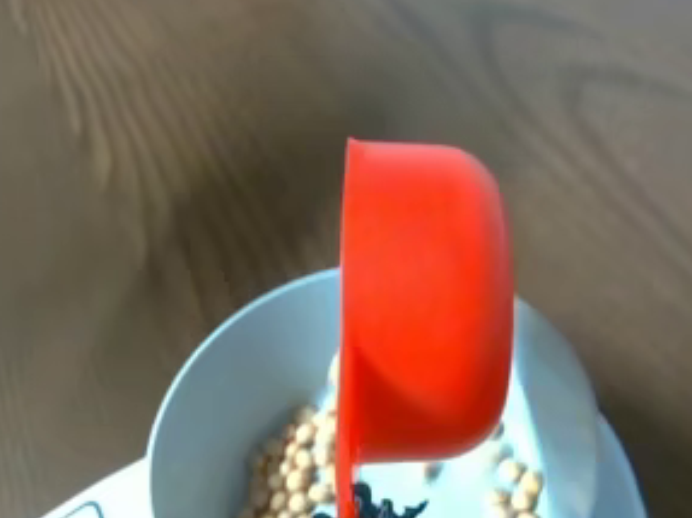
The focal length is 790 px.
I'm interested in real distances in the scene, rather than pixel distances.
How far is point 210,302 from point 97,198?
11.7 cm

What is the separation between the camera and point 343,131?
43.9 centimetres

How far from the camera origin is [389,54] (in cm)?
48.3

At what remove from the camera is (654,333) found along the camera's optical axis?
31.0cm

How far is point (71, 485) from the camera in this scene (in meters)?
0.309

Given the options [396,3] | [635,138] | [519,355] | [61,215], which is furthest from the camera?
[396,3]

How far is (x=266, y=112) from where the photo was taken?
46.6 cm

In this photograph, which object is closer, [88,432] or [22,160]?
[88,432]

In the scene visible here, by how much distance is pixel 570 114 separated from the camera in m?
0.413

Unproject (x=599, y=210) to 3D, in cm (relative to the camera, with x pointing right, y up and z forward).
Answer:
(11.6, 2.2, 36.1)

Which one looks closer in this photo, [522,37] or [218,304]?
[218,304]

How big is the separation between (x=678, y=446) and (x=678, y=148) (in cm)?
16.6

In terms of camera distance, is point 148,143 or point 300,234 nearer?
point 300,234

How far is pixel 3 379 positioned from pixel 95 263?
0.075m

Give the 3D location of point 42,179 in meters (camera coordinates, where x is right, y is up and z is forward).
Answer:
(-0.178, 0.046, 0.460)

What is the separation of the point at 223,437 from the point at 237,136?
0.249 metres

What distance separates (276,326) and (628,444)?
13.6 cm

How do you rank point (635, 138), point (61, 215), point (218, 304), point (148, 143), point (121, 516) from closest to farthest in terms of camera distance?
point (121, 516)
point (218, 304)
point (635, 138)
point (61, 215)
point (148, 143)

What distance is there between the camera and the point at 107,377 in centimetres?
34.5

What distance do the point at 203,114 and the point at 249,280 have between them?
148 millimetres

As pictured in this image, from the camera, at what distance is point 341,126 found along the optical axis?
1.447ft

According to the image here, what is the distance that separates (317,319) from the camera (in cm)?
25.0

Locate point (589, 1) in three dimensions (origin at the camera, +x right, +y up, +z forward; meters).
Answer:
(0.147, 0.155, 0.485)
